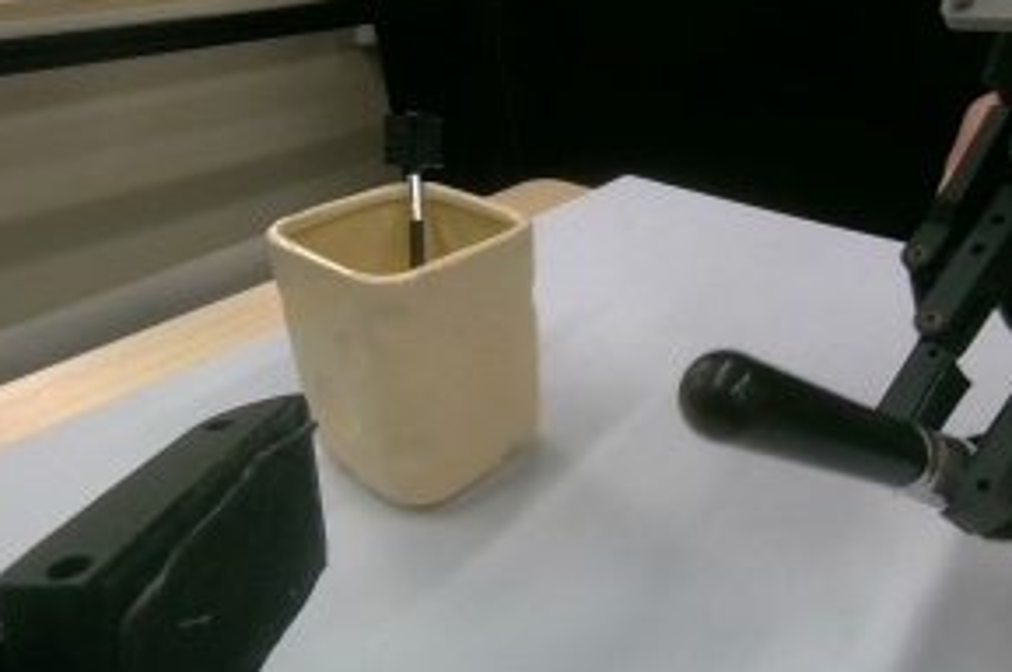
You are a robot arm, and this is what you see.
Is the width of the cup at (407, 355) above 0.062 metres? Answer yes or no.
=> Yes.
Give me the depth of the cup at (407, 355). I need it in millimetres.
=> 269 millimetres.
